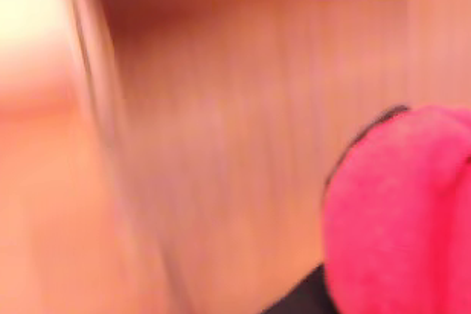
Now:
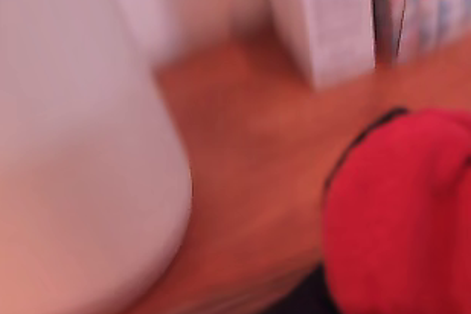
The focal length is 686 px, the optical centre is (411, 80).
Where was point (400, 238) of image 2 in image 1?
moved
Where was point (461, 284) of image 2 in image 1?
moved
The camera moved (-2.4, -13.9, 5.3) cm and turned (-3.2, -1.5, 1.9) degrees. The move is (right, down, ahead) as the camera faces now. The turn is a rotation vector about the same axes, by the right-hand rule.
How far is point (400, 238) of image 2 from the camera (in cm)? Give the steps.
Same point in image 1: it moved, so can't triangulate
Depth ~ 8.3 cm
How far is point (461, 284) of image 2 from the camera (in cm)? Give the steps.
Same point in image 1: it moved, so can't triangulate
Depth ~ 8.4 cm
